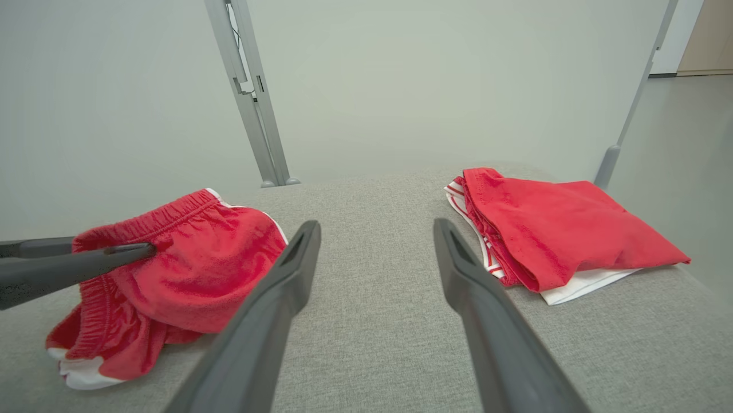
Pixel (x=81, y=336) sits 7.0 inches from the camera.
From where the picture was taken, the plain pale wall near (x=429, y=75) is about 26.3 inches away.
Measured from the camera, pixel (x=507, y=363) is 2.4 inches away.
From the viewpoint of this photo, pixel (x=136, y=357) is 7.6 inches away.
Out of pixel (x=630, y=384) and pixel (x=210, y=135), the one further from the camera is pixel (x=210, y=135).
